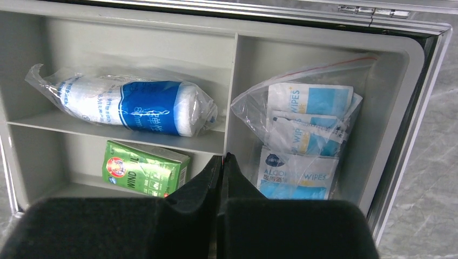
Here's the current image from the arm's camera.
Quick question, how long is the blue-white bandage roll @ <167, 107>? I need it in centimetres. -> Roughly 9.7 centimetres.
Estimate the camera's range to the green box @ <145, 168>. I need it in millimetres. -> Roughly 159 millimetres.
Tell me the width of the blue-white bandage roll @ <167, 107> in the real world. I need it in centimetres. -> Roughly 2.9 centimetres.
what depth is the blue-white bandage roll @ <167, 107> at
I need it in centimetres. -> Roughly 13.5 centimetres.
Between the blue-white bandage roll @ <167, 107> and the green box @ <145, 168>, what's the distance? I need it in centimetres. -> Roughly 5.1 centimetres.
